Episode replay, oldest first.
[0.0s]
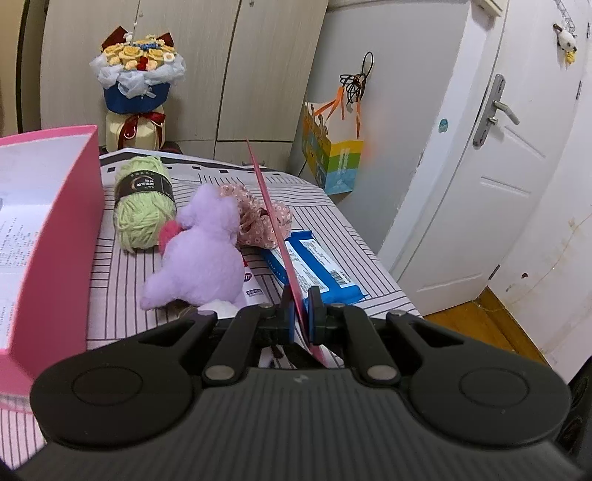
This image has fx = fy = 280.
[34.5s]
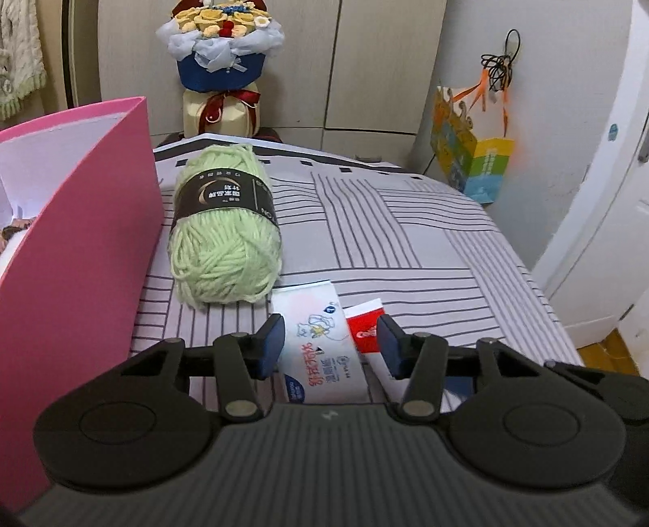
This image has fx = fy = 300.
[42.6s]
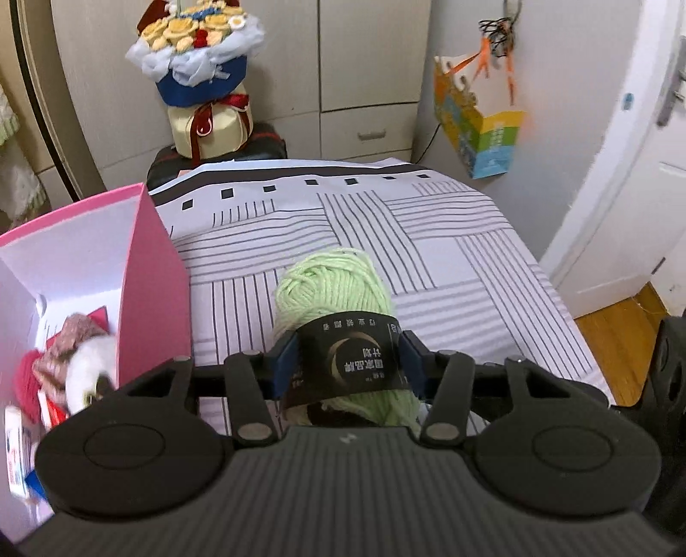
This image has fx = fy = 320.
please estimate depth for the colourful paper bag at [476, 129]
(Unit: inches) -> roughly 23 inches
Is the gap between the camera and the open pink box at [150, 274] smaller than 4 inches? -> no
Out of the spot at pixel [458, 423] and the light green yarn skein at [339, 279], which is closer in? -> the spot at pixel [458, 423]
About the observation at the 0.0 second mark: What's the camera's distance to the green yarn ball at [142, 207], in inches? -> roughly 10 inches
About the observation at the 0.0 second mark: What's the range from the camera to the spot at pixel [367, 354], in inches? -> roughly 3 inches
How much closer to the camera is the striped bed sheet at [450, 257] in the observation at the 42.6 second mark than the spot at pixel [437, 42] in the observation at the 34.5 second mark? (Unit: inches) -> 18 inches
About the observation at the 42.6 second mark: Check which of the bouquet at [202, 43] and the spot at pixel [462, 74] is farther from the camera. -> the spot at pixel [462, 74]
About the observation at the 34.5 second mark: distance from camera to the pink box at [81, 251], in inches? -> roughly 4 inches
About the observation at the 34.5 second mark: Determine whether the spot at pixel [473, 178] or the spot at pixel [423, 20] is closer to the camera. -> the spot at pixel [473, 178]
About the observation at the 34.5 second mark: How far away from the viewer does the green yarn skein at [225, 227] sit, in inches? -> roughly 6 inches
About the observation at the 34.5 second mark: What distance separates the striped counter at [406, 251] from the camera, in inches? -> roughly 10 inches
